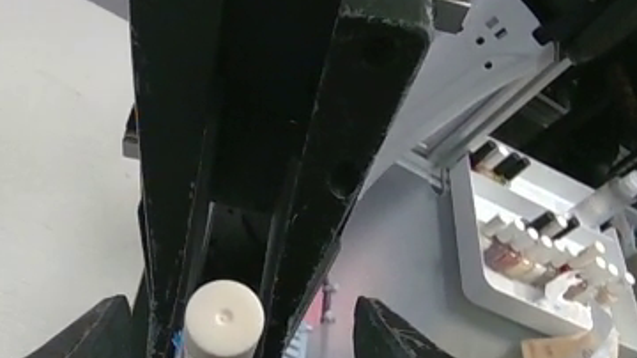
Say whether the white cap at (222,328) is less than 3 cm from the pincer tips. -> Yes
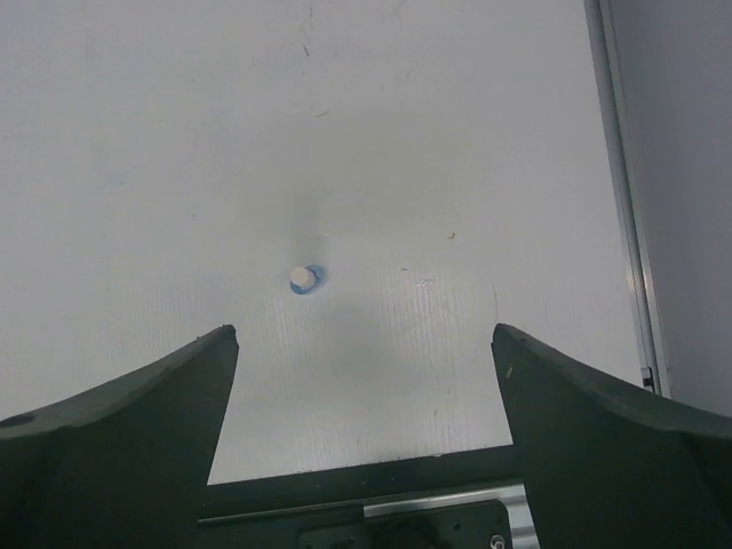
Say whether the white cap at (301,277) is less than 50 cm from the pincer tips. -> Yes
